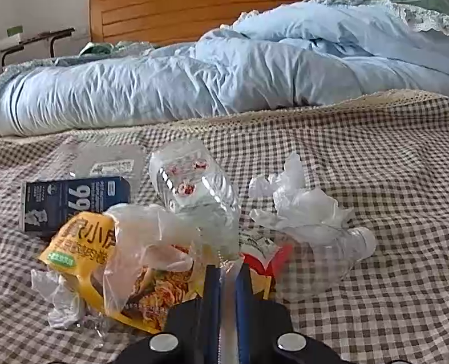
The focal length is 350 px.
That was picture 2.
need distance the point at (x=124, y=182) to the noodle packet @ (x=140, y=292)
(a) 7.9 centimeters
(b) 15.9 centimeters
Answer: (b)
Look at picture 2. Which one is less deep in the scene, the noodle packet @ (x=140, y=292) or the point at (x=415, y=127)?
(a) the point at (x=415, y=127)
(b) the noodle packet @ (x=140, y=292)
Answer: (b)
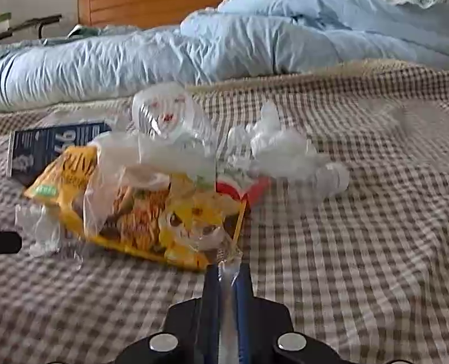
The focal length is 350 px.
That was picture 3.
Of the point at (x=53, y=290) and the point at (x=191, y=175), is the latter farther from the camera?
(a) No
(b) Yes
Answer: (b)
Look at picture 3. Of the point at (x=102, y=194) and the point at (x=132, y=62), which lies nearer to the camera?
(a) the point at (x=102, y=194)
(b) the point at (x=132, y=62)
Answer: (a)
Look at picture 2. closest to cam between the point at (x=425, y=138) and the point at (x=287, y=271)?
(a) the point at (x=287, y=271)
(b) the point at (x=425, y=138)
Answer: (a)
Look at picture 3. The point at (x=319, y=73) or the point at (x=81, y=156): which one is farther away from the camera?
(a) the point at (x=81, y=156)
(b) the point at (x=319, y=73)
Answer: (b)
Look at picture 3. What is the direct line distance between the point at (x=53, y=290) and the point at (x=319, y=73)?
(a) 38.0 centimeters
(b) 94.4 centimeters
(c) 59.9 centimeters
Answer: (c)
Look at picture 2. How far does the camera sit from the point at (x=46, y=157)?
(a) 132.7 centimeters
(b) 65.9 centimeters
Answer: (b)
